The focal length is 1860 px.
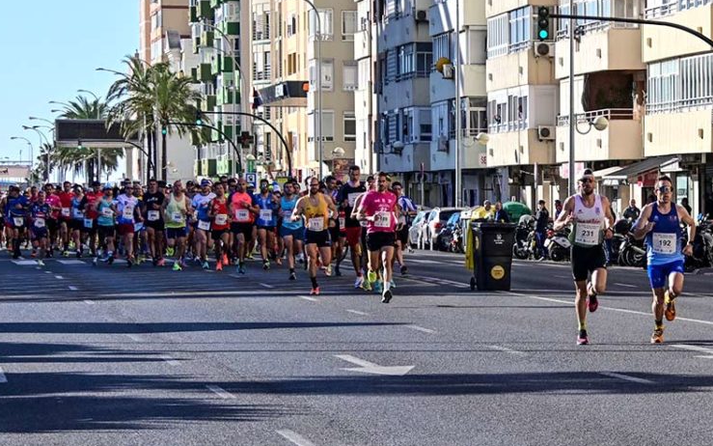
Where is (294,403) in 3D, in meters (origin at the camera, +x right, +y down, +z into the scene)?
(-0.46, 1.34, 13.87)

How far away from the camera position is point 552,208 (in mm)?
64446

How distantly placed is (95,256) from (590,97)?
21226 millimetres

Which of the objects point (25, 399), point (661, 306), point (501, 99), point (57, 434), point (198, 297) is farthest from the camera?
point (501, 99)

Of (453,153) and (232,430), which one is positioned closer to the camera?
(232,430)

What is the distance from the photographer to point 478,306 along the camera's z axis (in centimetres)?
2549

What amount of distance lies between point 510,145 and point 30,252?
19.7 meters

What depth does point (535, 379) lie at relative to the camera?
15331 millimetres

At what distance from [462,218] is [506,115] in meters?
13.8

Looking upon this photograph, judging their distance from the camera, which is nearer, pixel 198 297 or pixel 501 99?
pixel 198 297

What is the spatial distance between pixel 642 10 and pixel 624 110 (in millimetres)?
3405

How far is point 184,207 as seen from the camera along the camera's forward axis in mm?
40464

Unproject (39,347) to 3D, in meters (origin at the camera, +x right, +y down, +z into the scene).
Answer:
(-3.31, 1.29, 19.40)

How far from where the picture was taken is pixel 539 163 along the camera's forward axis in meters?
64.8

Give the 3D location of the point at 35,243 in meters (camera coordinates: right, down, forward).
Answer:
(-8.55, 0.55, 49.52)

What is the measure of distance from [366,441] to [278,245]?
29.7 m

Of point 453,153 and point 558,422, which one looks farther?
point 453,153

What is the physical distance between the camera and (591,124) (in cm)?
5854

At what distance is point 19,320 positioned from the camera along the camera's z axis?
2368cm

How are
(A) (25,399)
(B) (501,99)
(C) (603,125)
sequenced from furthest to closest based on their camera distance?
(B) (501,99) > (C) (603,125) > (A) (25,399)

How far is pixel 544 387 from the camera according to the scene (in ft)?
48.4

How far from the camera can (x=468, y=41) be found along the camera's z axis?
239 ft

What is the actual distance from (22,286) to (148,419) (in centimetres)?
2100
